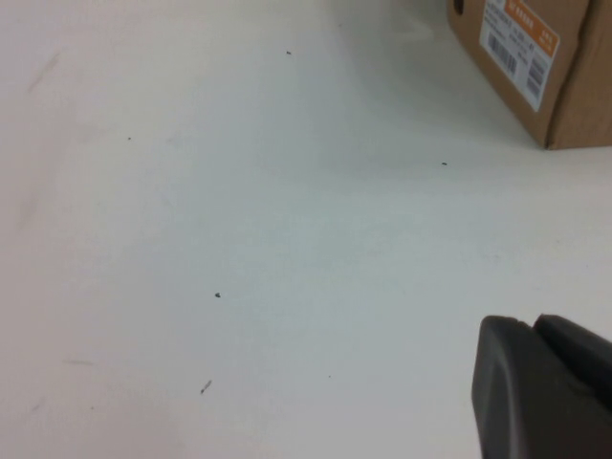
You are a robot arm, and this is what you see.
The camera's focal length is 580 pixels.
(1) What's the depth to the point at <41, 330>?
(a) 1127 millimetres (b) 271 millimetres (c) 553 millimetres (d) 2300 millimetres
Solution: b
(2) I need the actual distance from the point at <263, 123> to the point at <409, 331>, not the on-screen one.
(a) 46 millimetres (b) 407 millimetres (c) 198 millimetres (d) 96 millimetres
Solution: c
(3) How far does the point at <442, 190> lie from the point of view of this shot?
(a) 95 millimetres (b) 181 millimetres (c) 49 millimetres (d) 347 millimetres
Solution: d
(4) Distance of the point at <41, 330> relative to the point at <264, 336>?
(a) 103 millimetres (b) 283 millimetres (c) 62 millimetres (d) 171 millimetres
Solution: a
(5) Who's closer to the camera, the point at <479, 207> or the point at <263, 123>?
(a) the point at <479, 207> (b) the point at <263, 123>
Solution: a
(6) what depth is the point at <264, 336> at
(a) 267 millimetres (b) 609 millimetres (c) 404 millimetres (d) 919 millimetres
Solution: a
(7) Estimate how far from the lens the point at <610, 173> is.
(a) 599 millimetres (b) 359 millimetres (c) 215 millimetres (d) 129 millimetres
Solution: b
